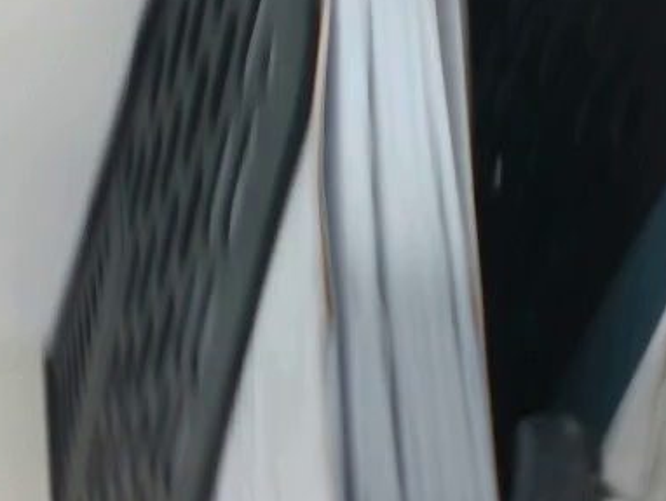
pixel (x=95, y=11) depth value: 29.0 cm.
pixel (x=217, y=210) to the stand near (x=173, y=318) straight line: 4.1 cm.
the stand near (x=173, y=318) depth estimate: 24.9 cm.
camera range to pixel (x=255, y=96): 19.4 cm.
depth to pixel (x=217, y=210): 21.8 cm.
